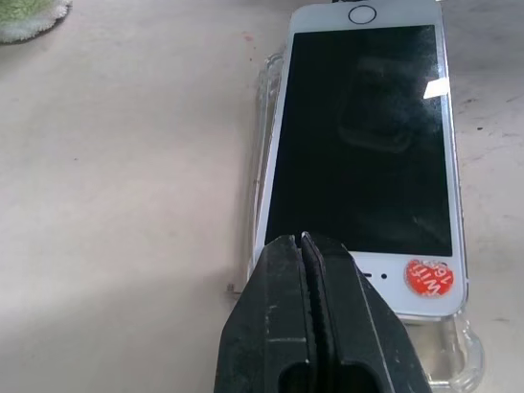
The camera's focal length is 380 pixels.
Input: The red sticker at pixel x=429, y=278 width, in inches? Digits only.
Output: 0.5
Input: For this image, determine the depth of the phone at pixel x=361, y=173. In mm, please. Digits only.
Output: 118
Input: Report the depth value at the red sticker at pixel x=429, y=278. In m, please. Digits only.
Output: 0.097
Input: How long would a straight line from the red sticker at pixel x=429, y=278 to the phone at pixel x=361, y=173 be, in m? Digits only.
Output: 0.039
